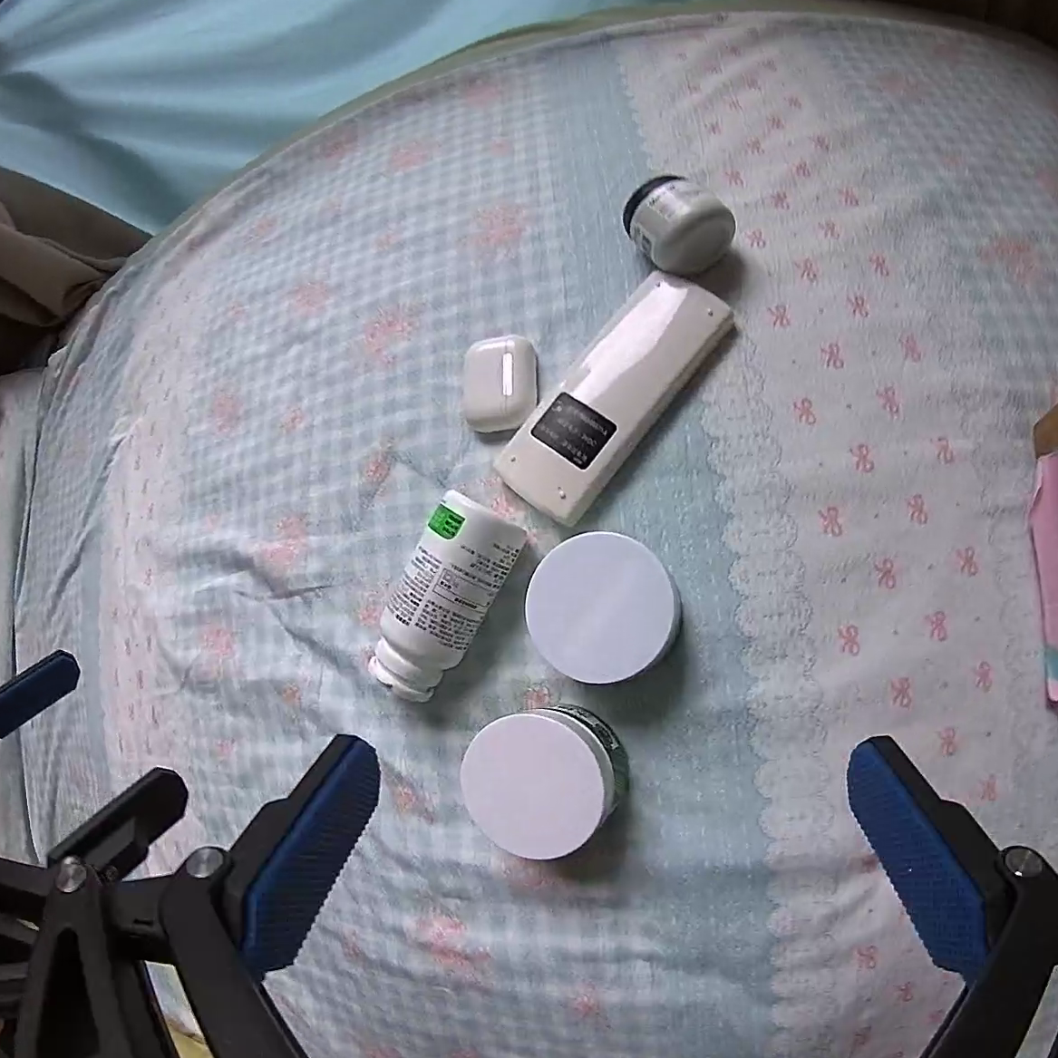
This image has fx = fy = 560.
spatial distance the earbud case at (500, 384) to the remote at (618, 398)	7.1 cm.
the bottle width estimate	4.8 cm.
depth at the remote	27.8 cm.
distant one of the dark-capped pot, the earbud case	The earbud case.
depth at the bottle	26.7 cm.
